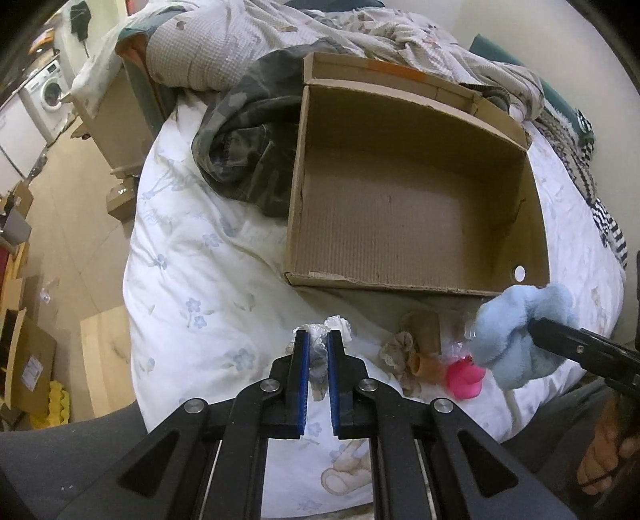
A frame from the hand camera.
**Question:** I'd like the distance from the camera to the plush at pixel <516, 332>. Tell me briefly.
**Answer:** Depth: 0.113 m.

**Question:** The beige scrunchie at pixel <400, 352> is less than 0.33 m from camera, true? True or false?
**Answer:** true

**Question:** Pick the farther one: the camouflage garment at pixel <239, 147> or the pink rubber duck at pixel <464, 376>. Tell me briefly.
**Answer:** The camouflage garment, I'd say.

